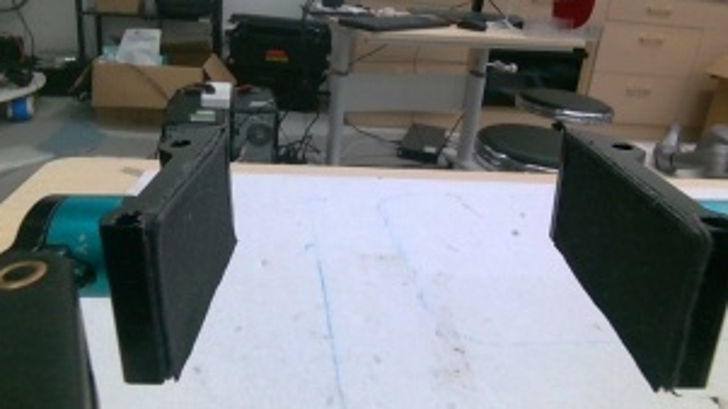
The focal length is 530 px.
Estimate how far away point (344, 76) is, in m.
1.88
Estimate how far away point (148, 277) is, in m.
0.07
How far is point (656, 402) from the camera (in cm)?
22.9
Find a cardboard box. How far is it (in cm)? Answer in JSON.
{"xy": [131, 88], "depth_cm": 237.8}
